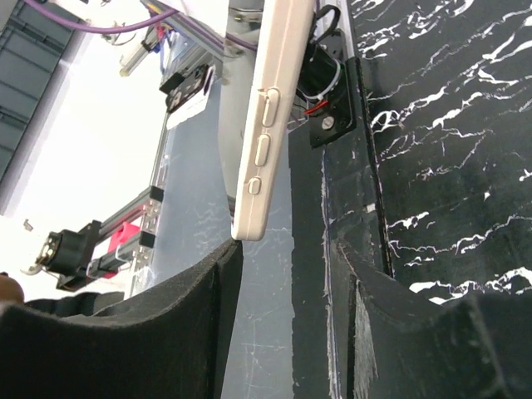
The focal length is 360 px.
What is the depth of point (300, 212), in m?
0.451
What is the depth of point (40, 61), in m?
2.129
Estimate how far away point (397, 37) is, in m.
0.451
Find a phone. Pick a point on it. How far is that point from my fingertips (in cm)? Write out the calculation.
Where the fingertips would meet: pixel (284, 246), depth ≈ 14.9 cm
Phone: pixel (286, 20), depth ≈ 8.6 cm
Forward = object depth - fingertip depth = 8.6 - 14.9 = -6.3 cm
Right of the fingertips ≈ 0.4 cm
Down from the fingertips ≈ -6.1 cm
Total distance = √(forward² + right² + down²) = √((-6.3)² + 0.4² + (-6.1)²) = 8.8 cm
